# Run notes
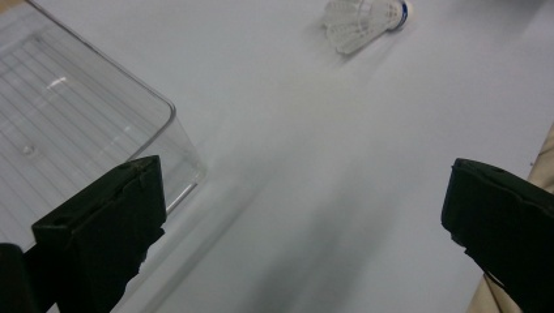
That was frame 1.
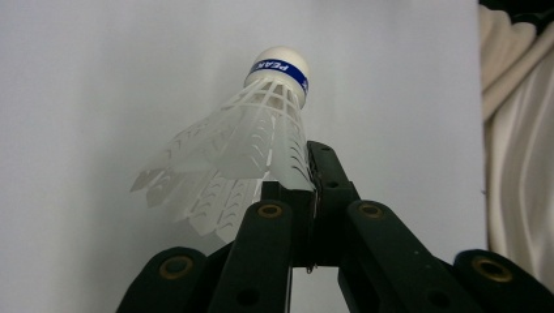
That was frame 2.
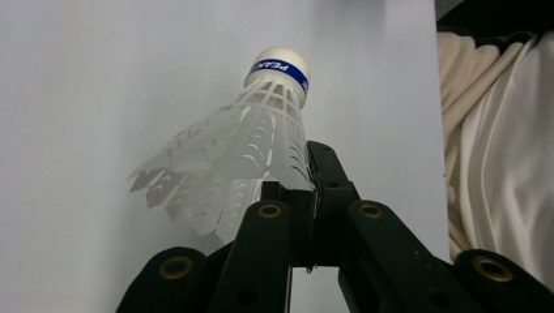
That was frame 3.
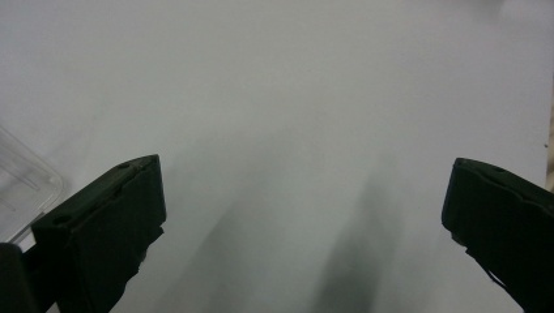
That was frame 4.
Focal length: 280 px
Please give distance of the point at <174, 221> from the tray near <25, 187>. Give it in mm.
66 mm.
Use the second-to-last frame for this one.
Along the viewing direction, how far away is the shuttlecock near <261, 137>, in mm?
96 mm.
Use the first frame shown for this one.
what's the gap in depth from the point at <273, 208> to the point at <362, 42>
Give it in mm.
71 mm.
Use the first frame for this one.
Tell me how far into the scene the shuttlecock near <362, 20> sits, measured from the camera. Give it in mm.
275 mm.
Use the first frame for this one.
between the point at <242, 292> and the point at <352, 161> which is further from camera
The point at <352, 161>.
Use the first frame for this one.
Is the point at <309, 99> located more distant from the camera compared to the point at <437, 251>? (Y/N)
Y.
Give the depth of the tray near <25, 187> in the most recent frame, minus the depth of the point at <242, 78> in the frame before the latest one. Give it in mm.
-139 mm.
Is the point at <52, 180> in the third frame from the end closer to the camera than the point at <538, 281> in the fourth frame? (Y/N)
N.
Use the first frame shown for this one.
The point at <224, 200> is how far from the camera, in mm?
206 mm.
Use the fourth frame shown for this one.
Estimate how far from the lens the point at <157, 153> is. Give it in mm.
136 mm.
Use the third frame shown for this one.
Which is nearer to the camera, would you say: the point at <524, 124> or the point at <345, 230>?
The point at <345, 230>.
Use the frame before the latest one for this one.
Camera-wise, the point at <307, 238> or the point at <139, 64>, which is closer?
The point at <307, 238>.
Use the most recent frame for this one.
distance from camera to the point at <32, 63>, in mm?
157 mm.
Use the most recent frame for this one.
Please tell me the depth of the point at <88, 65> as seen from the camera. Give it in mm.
160 mm.
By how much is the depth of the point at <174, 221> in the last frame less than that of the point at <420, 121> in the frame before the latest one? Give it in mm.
137 mm.
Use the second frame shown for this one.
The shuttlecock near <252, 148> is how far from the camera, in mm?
95 mm.
